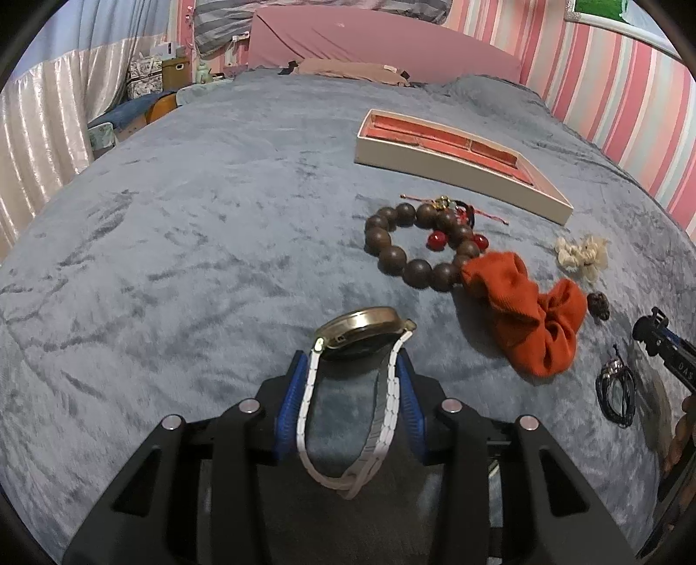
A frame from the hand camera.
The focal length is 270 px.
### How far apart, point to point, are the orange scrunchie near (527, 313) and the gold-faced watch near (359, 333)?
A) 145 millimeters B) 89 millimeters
B) 89 millimeters

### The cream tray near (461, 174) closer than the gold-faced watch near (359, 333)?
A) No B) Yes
A) No

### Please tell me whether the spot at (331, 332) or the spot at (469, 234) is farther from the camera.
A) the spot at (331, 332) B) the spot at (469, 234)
B) the spot at (469, 234)

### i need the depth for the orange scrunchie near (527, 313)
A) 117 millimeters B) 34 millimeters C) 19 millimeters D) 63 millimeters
A) 117 millimeters

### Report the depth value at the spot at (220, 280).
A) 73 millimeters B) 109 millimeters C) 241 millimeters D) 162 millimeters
D) 162 millimeters

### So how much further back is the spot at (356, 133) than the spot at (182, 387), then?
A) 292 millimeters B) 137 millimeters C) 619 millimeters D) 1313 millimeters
A) 292 millimeters

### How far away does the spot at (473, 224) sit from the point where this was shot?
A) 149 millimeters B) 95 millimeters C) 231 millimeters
C) 231 millimeters

